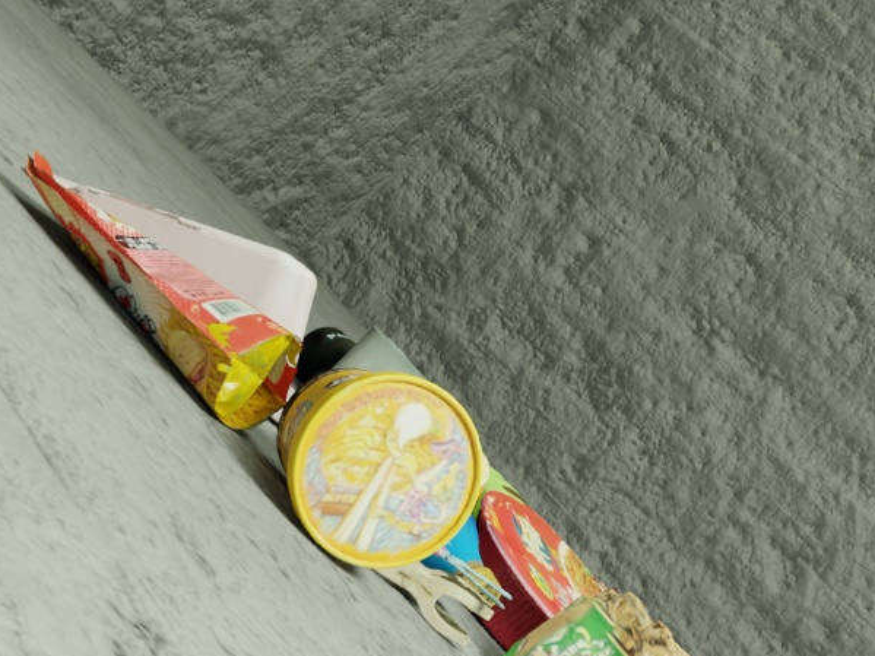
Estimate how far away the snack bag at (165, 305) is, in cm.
88.1
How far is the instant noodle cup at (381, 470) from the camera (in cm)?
84.5
